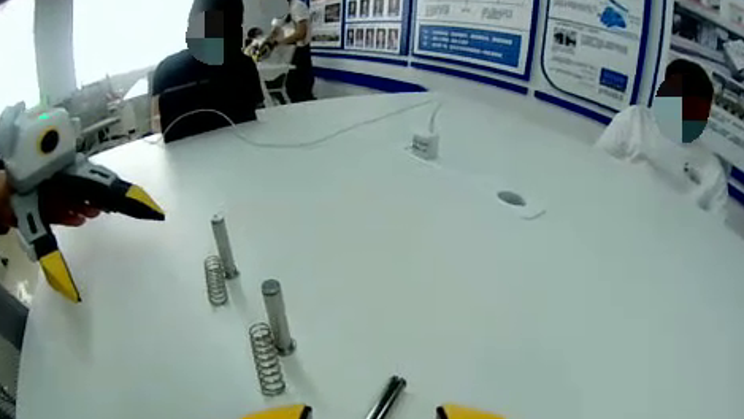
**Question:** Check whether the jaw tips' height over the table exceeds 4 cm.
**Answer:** yes

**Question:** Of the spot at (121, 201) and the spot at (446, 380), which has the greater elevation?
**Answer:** the spot at (121, 201)

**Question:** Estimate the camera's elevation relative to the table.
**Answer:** 18.6 cm

